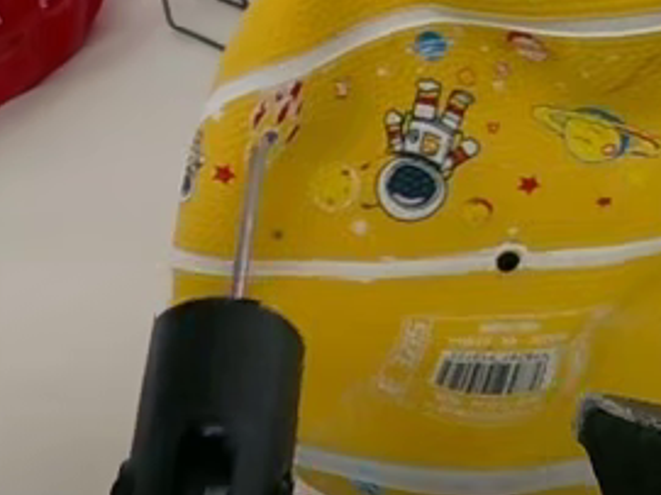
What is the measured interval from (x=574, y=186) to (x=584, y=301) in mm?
29

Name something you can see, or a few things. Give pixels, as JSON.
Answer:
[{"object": "needle", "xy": [250, 208]}]

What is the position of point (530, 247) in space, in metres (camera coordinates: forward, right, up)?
(0.238, 0.046, -0.001)

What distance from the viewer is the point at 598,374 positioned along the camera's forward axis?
0.203 metres

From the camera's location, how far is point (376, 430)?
217mm

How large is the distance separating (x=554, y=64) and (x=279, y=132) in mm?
63

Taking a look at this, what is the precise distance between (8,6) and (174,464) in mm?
809

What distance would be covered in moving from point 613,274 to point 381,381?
5.6 centimetres

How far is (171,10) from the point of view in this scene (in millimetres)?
690

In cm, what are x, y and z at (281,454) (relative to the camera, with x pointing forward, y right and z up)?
(9.8, -0.5, -2.1)

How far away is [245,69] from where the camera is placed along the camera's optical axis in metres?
0.239

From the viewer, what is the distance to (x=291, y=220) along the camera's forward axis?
24.8 centimetres

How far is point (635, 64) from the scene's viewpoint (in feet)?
0.710

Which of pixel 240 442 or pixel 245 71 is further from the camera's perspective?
pixel 245 71

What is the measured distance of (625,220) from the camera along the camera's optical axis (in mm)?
230

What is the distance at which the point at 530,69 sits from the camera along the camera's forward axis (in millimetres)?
235
